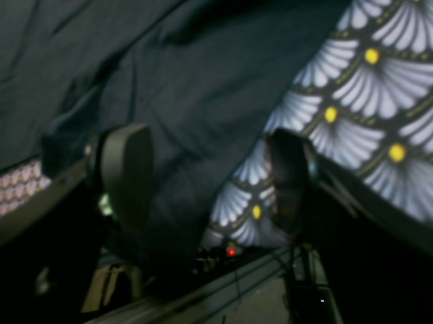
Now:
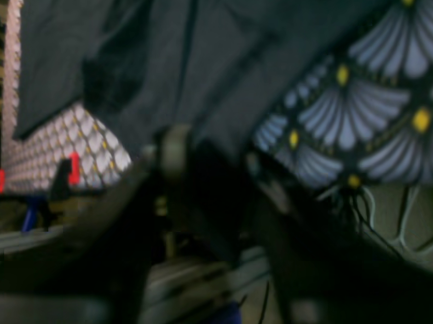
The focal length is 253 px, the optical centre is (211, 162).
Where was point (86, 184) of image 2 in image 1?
hidden
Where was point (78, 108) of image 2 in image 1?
[37, 165]
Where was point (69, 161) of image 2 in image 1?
hidden
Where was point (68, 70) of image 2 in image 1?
[27, 129]
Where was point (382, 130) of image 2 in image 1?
[243, 217]
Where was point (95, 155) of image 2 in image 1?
hidden
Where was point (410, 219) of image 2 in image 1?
hidden
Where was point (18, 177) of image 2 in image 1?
out of view
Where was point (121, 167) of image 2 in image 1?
hidden
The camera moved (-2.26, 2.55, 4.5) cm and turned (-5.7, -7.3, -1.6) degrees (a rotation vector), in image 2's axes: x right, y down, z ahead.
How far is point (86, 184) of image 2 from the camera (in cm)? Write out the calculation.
Same point in image 1: hidden, so can't triangulate
Estimated depth ≈ 24.3 cm
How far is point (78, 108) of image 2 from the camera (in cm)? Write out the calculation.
Same point in image 1: (37, 165)
Lens distortion: small
Without the rotation = (37, 165) rotated by (5.7, 7.3, 1.6) degrees = (81, 136)
Shift in y = 136 − 108 = 28 px
Pixels from centre = 136 − 162 = -26 px
Depth = (focal length × move down − pixels from centre × move ahead) ÷ shift = (253 × 2.55 − (-26) × 4.5) ÷ 28 = (645.15 − (-117)) ÷ 28 = 762.15 ÷ 28 = 27.2 cm
